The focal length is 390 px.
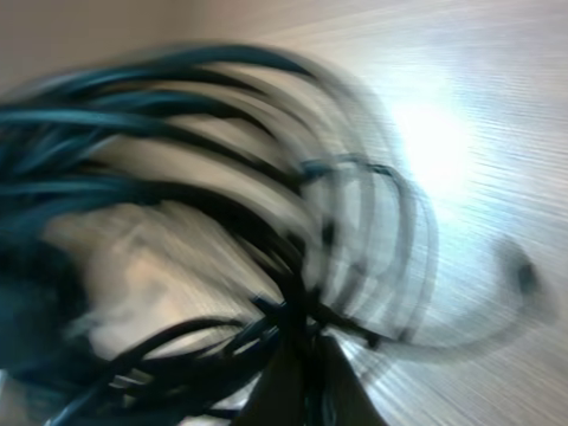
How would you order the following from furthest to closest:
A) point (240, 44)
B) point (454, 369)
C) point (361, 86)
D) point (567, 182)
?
point (240, 44)
point (361, 86)
point (454, 369)
point (567, 182)

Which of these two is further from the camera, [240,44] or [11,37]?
[11,37]

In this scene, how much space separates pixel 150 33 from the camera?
719mm

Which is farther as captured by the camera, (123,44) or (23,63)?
(123,44)

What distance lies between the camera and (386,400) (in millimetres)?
243

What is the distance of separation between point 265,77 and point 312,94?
9.4cm

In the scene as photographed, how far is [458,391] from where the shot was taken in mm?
211

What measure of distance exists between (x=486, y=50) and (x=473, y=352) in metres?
0.19

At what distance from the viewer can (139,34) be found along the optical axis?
709 mm

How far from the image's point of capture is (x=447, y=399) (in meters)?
0.21

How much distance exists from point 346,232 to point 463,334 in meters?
0.12

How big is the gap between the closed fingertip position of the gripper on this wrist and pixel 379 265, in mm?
186

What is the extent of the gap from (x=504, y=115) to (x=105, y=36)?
0.68 metres

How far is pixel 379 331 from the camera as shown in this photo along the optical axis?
258 mm

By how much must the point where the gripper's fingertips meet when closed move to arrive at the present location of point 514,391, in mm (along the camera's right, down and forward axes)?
(113, 58, 96)

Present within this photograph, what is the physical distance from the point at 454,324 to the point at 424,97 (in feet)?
0.53

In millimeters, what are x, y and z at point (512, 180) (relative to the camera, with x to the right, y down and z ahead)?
(134, -19, 214)

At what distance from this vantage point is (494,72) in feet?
0.78

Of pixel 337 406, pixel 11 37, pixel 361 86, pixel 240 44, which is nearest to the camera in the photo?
pixel 337 406

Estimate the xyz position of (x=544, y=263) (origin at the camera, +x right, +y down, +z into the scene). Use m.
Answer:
(0.138, 0.027, 0.192)

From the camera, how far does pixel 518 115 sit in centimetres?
21.9

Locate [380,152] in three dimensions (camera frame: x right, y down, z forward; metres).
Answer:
(0.075, -0.047, 0.293)

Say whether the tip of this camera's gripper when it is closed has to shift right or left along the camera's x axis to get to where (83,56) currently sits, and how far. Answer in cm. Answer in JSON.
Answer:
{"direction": "left", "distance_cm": 34.7}

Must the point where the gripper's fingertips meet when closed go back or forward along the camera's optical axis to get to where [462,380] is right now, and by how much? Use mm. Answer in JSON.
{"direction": "forward", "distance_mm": 116}

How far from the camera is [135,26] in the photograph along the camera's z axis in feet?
2.30

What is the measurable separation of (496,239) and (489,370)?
0.239 ft
